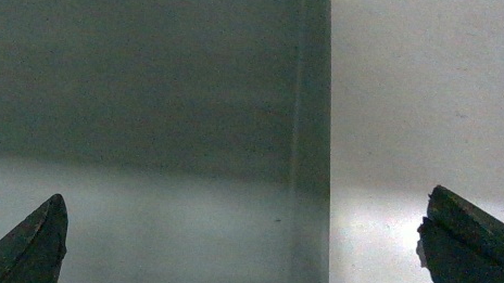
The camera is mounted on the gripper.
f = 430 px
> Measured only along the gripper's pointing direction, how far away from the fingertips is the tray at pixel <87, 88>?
~7 cm
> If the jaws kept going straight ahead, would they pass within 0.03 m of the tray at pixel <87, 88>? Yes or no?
no
